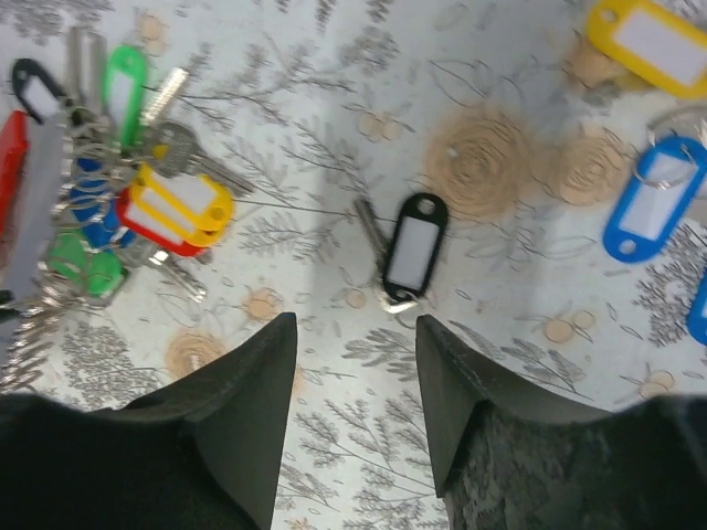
Operator: The blue tag located at column 646, row 214, left of the hand or right of it?
Robot: right
Operator: Distance from the jaw tips to the blue tag located at column 646, row 214 along the approach axis in inches? Digits only.
Robot: 1.5
